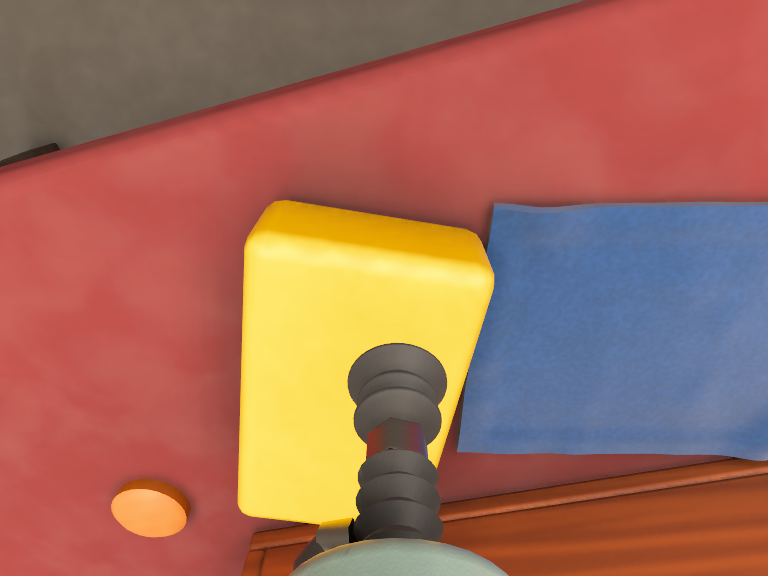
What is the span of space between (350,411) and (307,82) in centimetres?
13.5

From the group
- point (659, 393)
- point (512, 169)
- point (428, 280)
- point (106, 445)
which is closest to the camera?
point (428, 280)

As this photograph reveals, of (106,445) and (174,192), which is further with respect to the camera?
(106,445)

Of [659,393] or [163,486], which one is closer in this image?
[659,393]

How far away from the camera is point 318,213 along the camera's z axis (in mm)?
188

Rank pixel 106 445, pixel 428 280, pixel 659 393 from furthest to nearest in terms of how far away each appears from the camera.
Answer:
pixel 106 445, pixel 659 393, pixel 428 280

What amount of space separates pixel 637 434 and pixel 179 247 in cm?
24.5

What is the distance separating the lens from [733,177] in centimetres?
19.4

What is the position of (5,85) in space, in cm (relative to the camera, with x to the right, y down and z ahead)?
(-68.7, -36.7, 88.7)

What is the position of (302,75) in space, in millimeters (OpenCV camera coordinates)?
(-145, -379, 871)

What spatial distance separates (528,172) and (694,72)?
0.07m

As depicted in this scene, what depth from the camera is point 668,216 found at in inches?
7.75

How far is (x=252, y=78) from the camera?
0.88m

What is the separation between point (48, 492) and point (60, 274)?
0.519ft

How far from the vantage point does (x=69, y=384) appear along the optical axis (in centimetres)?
25.2

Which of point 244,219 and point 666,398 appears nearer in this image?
point 244,219

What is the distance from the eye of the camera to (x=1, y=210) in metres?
0.21

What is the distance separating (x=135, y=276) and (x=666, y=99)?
0.23m

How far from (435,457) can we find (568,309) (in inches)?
3.49

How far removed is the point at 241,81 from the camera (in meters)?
0.88

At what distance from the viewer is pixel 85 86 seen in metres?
0.89

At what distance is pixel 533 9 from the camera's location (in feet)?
2.68

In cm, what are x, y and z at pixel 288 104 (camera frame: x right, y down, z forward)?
(-3.6, -7.0, 18.5)
